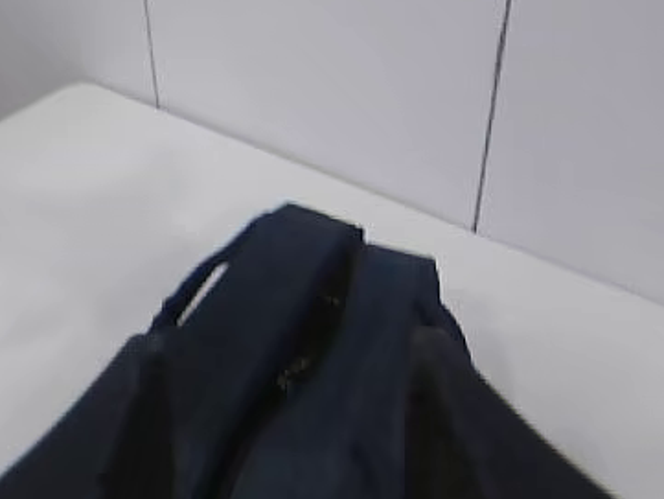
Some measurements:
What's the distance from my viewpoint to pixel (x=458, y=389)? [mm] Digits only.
102
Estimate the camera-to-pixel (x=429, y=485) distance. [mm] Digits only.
102
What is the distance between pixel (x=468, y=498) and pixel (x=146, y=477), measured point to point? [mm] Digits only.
36
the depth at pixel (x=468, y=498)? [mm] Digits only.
86
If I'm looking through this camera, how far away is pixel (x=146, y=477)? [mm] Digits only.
101
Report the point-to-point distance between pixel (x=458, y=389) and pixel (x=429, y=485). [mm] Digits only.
11
